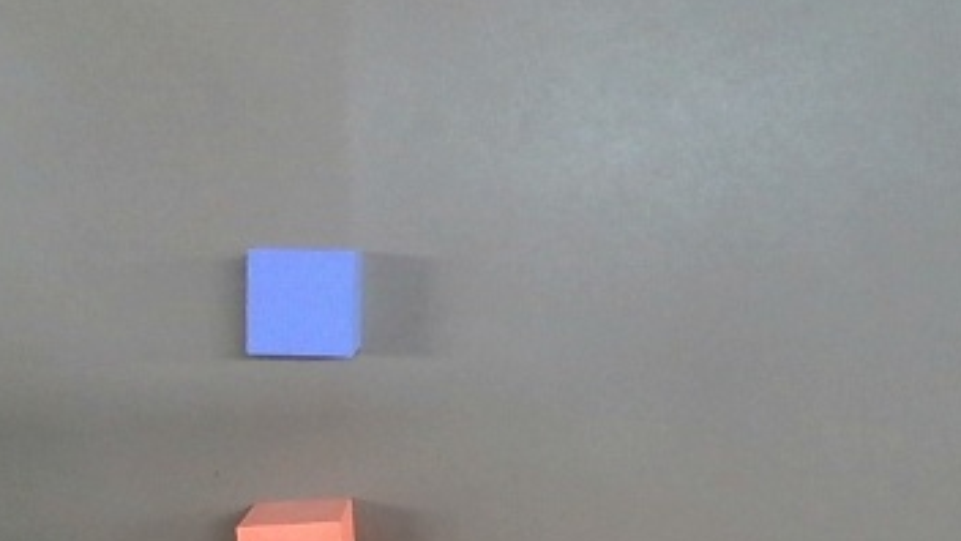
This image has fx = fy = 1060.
**The blue block at (304, 293) width?**
~0.065 m

**Quick one: depth of the blue block at (304, 293)?**
~0.598 m

